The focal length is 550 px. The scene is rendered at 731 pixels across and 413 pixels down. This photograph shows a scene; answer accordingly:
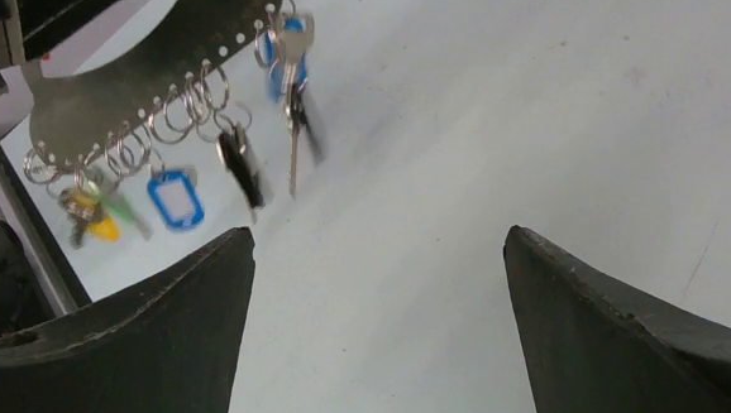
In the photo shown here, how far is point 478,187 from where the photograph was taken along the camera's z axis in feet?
1.33

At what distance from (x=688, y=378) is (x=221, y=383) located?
94mm

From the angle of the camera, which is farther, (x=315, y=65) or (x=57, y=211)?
(x=57, y=211)

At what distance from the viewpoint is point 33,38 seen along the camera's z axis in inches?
8.66

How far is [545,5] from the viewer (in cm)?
45.5

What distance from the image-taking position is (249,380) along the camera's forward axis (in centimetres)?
40.8

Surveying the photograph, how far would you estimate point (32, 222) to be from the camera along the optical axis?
579 mm

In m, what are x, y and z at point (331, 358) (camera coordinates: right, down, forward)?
(-0.024, 0.107, 0.392)

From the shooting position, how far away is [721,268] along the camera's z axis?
0.32 m

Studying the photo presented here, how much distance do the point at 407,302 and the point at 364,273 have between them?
0.04 meters

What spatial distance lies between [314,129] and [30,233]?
32.1 cm

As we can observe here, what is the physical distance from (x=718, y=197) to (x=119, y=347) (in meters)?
0.37

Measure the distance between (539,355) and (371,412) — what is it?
0.27m

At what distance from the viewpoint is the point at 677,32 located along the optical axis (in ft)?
1.31

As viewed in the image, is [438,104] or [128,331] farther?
[438,104]

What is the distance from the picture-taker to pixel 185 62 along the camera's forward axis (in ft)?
0.79

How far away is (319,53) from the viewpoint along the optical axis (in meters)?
0.53

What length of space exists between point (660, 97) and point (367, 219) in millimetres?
234

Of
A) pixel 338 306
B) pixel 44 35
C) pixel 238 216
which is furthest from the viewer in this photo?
pixel 238 216

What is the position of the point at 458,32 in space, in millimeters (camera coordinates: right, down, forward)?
(83, -156, 477)

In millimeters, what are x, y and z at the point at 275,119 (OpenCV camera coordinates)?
(-85, -83, 512)

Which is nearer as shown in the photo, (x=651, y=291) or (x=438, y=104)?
(x=651, y=291)

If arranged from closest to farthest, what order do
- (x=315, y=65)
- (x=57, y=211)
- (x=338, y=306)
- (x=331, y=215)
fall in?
(x=338, y=306) < (x=331, y=215) < (x=315, y=65) < (x=57, y=211)
